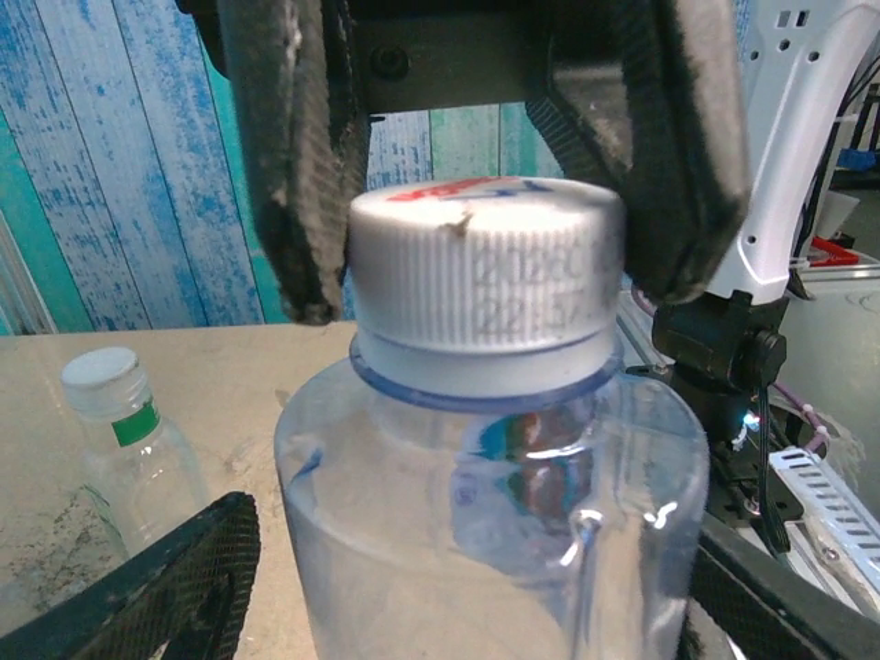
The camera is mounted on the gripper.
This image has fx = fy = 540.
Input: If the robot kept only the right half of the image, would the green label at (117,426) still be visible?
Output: no
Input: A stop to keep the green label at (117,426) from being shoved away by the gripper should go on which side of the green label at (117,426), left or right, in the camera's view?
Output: left
